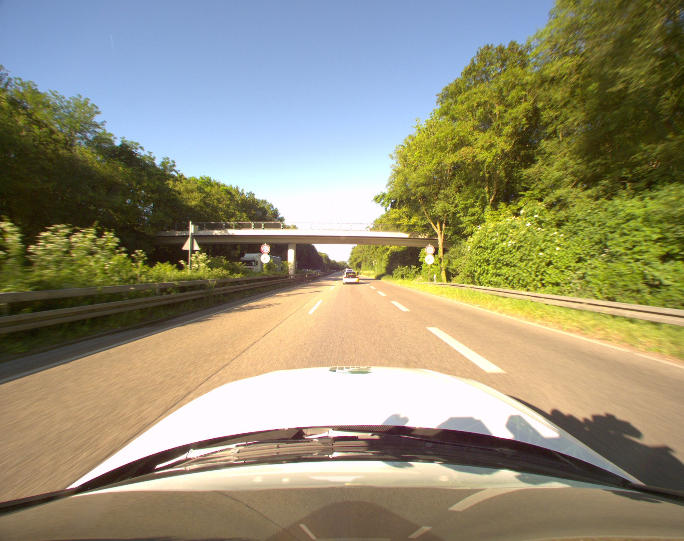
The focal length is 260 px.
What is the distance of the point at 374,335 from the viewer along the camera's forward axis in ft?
20.2

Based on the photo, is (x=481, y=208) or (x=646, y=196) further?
(x=481, y=208)

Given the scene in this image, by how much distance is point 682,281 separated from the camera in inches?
275

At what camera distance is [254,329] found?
22.5 feet

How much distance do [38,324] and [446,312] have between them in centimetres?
1062

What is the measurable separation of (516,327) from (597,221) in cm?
787

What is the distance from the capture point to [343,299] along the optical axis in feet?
45.9

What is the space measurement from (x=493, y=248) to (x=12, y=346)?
54.9ft

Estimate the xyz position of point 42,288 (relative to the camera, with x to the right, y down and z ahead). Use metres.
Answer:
(-6.54, 0.42, 5.50)

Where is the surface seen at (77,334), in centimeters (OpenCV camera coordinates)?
(-604, 146, 575)

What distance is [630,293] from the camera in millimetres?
7987

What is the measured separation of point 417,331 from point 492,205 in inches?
744

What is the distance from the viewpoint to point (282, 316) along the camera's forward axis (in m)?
8.78

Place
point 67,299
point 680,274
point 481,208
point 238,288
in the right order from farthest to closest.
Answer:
1. point 481,208
2. point 238,288
3. point 680,274
4. point 67,299

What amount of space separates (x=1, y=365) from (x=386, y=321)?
7836mm

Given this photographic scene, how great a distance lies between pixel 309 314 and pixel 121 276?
239 inches

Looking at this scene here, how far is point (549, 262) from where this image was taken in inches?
471

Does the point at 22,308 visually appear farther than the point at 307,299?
No

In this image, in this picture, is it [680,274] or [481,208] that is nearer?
[680,274]

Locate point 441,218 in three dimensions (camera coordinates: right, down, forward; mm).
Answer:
(9101, -4744, 24520)

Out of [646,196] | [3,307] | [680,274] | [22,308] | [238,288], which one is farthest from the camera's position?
[238,288]

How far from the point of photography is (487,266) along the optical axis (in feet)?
48.4

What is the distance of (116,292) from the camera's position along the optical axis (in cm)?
712
